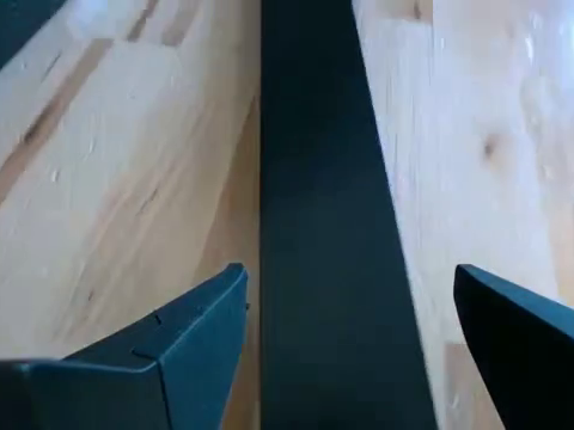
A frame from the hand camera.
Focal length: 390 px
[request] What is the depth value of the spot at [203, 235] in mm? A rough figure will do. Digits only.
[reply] 146
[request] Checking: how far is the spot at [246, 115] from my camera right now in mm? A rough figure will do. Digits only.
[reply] 177
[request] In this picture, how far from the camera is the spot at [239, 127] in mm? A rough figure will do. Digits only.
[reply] 174
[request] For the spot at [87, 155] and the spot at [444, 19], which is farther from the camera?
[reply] spot at [444, 19]
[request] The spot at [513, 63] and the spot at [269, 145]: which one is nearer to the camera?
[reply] spot at [269, 145]
